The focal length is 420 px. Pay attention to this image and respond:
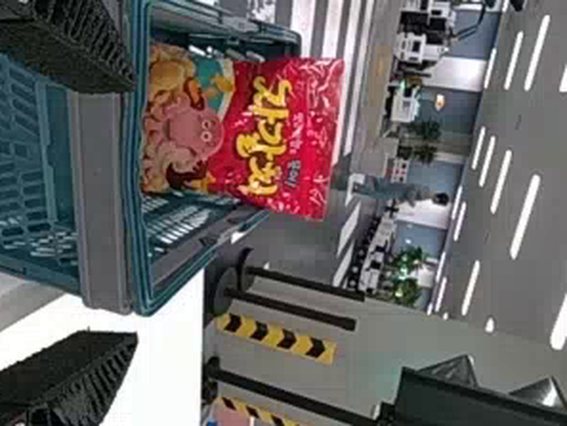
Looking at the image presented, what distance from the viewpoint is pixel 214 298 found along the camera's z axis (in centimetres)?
259.4

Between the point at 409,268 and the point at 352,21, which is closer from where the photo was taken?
the point at 352,21

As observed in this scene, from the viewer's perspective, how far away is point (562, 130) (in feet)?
16.537

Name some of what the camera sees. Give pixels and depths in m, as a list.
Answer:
- crate [102,205]: 0.246 m
- red bag [289,136]: 0.440 m

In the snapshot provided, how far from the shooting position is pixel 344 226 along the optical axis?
23.994 feet

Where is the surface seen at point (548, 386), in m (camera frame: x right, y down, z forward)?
(1.130, 0.741, 1.725)

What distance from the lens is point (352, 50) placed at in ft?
16.231

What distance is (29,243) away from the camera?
307mm

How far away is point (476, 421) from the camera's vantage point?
1.600m

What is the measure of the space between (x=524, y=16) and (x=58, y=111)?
11.192 metres

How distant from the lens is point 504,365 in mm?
2588

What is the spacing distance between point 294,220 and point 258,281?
977mm

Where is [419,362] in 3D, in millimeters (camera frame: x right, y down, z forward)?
(841, 925, 2545)

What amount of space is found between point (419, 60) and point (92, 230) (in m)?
9.287

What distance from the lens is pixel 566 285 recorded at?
4.004 m

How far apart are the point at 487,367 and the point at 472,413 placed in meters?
1.100

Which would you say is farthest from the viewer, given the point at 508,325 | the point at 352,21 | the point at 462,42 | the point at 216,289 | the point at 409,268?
the point at 462,42

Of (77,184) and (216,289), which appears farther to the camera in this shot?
(216,289)
